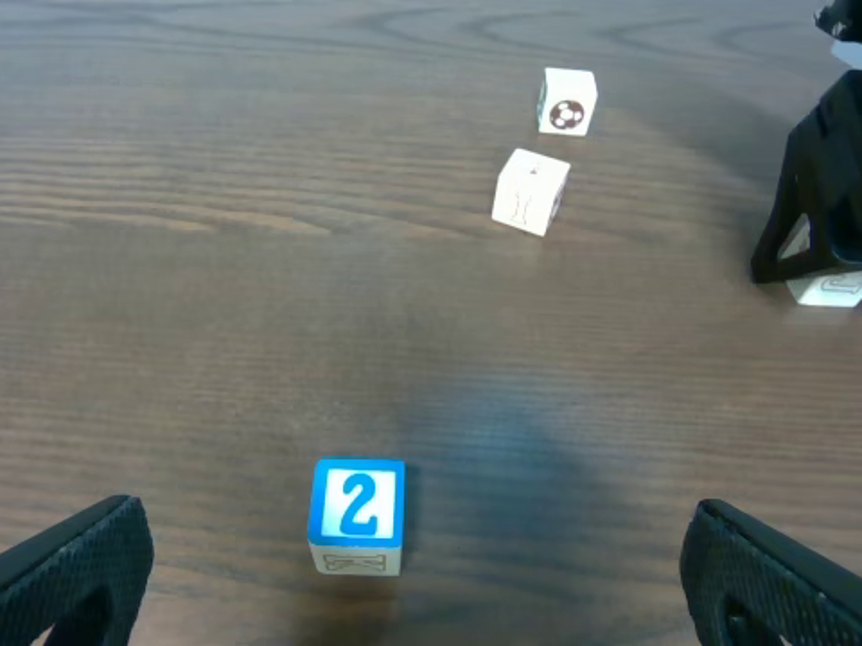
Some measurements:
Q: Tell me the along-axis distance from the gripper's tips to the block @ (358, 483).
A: 3.0 inches
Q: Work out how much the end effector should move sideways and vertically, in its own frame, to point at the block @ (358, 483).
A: Left: 0.7 inches, then down: 2.3 inches
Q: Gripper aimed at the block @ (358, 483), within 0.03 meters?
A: No
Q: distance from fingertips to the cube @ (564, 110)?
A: 12.9 inches
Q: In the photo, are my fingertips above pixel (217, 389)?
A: No
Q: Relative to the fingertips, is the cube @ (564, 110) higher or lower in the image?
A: Higher
